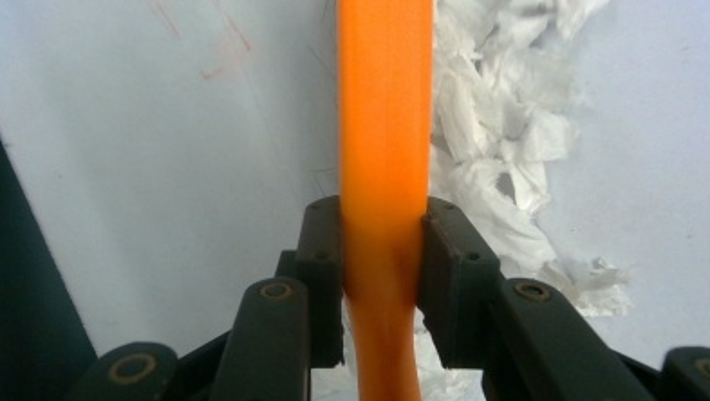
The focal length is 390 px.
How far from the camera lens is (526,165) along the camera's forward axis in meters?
0.17

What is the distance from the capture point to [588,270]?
0.566ft

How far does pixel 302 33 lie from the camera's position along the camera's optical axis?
16.9cm

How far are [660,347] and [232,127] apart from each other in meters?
0.21

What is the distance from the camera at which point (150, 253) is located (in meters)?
0.17

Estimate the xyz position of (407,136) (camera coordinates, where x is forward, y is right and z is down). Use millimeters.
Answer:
(90, 12, -15)

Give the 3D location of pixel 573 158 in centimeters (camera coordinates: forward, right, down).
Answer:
(17.3, 9.5, -1.8)

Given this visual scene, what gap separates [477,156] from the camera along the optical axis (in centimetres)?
17.2

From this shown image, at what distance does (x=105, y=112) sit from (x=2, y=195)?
2.29 inches

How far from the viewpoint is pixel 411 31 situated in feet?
0.28

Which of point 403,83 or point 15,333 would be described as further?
point 15,333

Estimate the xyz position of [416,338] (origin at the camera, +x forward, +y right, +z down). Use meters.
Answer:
(0.169, 0.026, 0.060)

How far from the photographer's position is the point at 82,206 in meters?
0.17

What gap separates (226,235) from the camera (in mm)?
169

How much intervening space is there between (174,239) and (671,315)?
0.22 m

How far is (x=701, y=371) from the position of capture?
0.184 feet

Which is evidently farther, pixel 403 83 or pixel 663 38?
pixel 663 38

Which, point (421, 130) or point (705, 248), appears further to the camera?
point (705, 248)

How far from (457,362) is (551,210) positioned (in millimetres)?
118

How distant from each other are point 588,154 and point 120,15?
0.692 ft

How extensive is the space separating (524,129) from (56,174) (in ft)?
0.67
